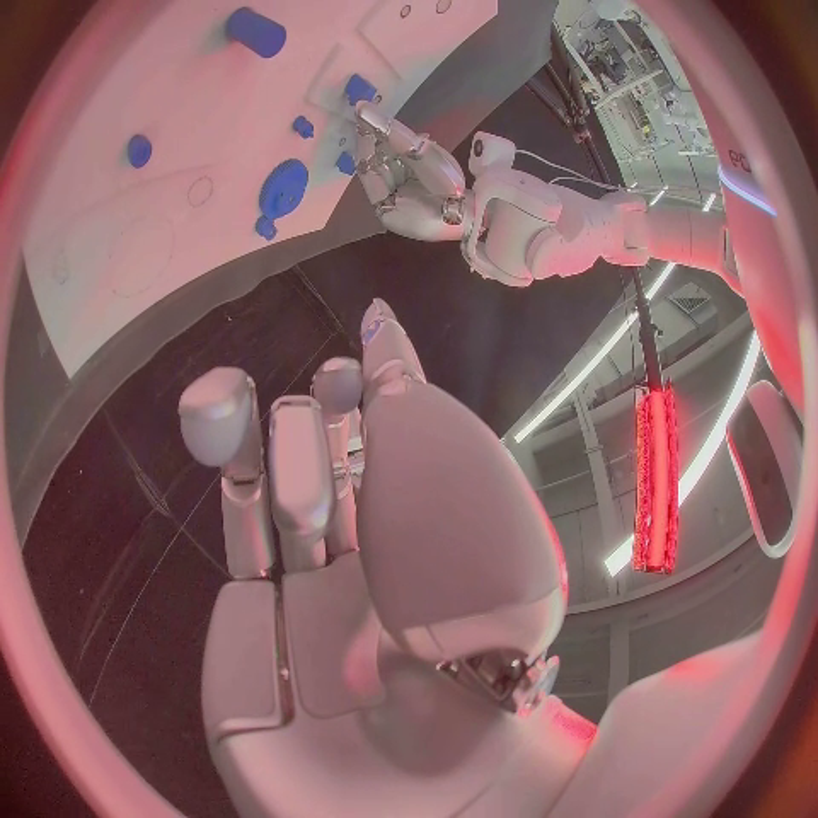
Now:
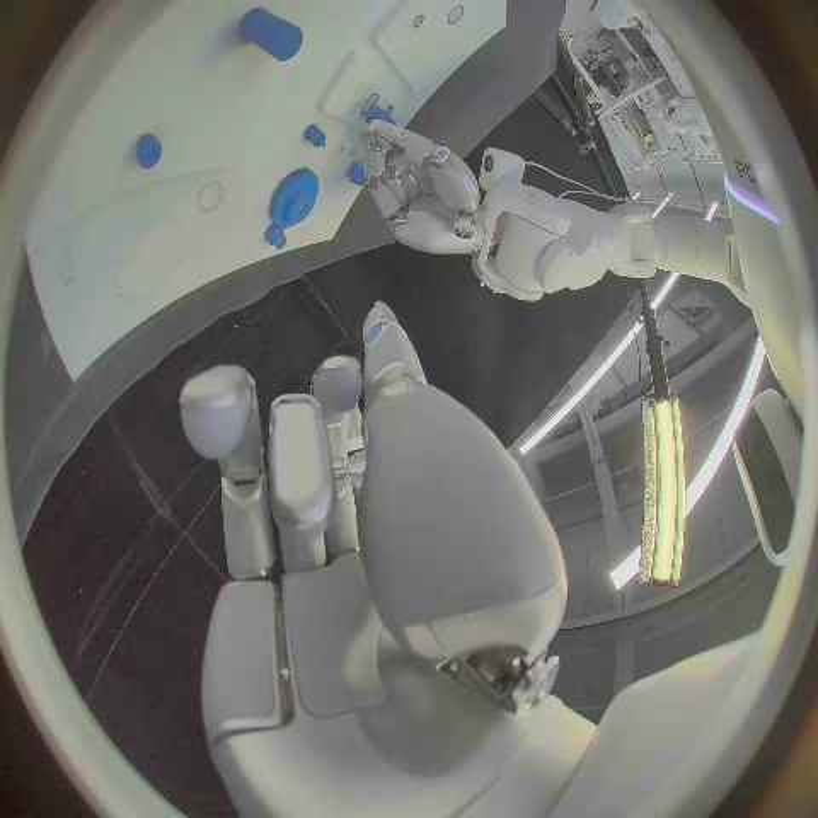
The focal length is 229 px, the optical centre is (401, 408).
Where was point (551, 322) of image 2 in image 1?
[544, 311]
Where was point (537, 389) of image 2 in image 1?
[531, 377]
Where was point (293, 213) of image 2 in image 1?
[283, 204]
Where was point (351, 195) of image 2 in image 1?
[341, 185]
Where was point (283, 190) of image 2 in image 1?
[272, 181]
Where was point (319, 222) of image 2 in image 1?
[309, 212]
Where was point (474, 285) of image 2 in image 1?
[464, 271]
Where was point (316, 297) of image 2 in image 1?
[308, 288]
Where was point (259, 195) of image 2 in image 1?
[249, 187]
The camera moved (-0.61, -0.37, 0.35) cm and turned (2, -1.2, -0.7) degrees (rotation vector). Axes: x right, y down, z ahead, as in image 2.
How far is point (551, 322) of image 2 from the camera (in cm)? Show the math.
Same point in image 1: (544, 311)
Lens distortion: too large to triangulate
Depth by eye ≈ 102.9 cm
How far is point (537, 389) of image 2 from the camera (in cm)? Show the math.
Same point in image 1: (531, 377)
Lens distortion: too large to triangulate
Depth by eye ≈ 116.4 cm
